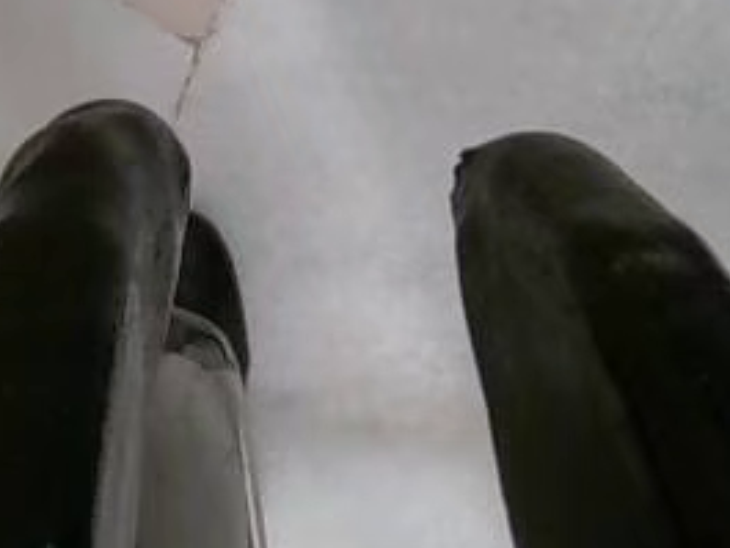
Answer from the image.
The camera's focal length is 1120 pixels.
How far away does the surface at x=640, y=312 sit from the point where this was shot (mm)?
Roughly 71 mm from the viewpoint.

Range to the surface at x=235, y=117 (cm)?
62.8 cm.

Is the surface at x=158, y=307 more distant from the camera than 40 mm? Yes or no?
yes

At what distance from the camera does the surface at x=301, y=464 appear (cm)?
It's 66.3 cm away.

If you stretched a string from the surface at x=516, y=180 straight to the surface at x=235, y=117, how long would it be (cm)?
Around 54.9 cm, point to point.

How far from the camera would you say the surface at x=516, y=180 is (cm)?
9.2 cm.

